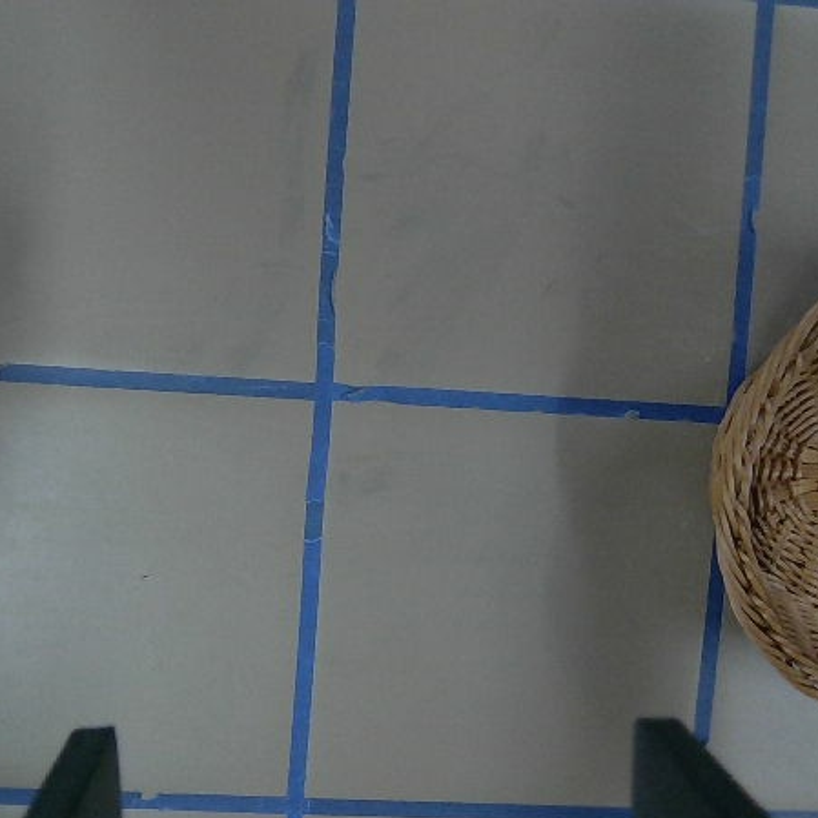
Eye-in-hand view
vertical TCP jog to the wicker basket near (800, 450) in wrist frame:
15 millimetres up
side shift to align with the wicker basket near (800, 450):
264 millimetres to the right
forward reach from the fingertips to the wicker basket near (800, 450):
321 millimetres
